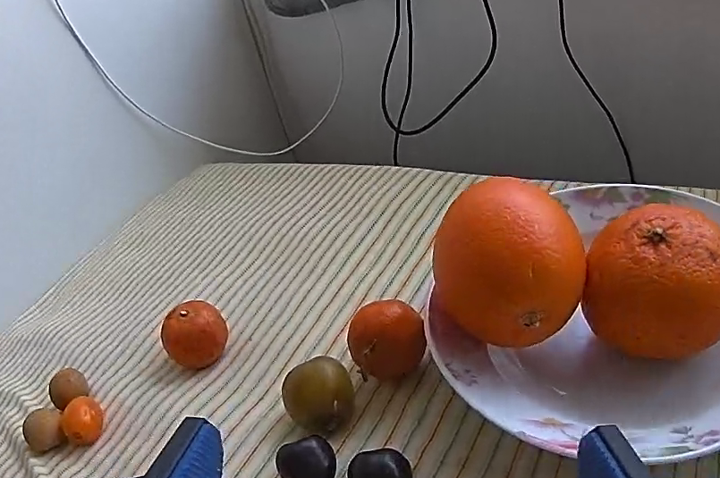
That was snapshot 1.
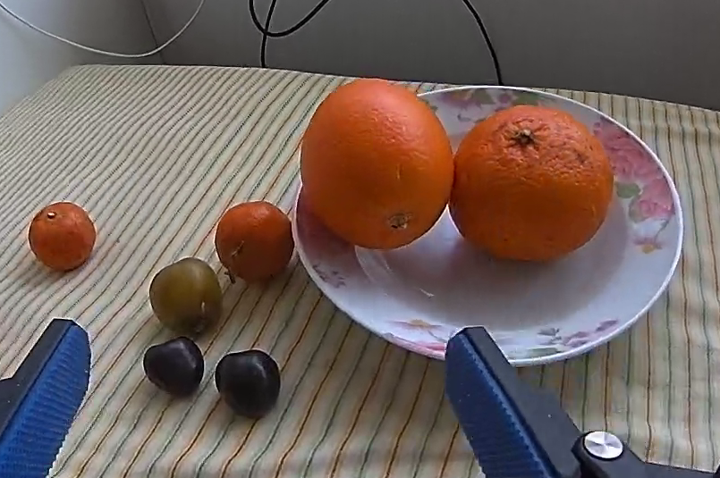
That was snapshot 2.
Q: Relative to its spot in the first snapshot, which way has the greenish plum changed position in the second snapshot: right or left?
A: left
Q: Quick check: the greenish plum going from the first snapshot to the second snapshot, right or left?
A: left
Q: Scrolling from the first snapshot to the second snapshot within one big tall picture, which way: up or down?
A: down
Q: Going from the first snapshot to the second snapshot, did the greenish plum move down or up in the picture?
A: up
